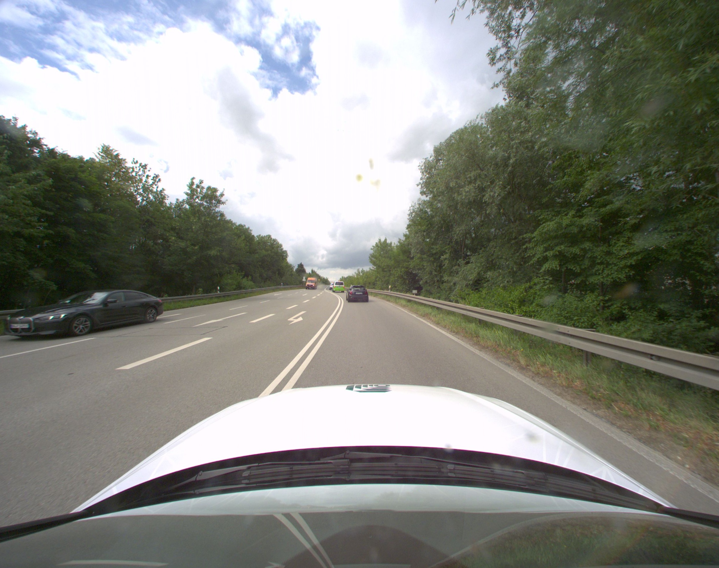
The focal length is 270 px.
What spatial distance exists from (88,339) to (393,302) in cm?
1639

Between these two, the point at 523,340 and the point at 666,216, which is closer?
the point at 523,340

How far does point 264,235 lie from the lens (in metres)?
63.3

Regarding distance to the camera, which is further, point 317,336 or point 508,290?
point 508,290

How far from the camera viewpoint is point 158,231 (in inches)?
1127

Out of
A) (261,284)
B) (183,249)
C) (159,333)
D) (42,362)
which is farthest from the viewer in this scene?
(261,284)

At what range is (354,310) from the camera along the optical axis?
49.1 feet

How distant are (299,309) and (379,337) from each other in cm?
975

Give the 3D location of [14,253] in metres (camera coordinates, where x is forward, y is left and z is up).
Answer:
(12.96, 16.86, 1.35)

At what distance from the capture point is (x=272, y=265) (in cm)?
6766

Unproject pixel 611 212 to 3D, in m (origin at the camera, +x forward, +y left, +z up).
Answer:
(11.23, -10.33, 2.90)

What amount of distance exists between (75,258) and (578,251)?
27522 mm

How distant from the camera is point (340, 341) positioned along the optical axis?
7.06m

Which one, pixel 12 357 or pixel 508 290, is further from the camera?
pixel 508 290

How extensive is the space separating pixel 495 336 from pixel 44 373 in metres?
9.16

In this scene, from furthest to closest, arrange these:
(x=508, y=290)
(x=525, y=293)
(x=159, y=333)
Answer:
(x=508, y=290), (x=525, y=293), (x=159, y=333)

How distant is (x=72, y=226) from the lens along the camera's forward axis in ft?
64.6

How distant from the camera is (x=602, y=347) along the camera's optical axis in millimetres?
3761

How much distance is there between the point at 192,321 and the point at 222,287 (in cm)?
1842

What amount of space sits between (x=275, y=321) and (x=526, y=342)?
8824 mm

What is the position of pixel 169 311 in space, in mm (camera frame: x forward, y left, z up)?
(12564, 9116, -1333)

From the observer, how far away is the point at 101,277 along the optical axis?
72.7ft

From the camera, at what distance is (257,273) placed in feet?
145
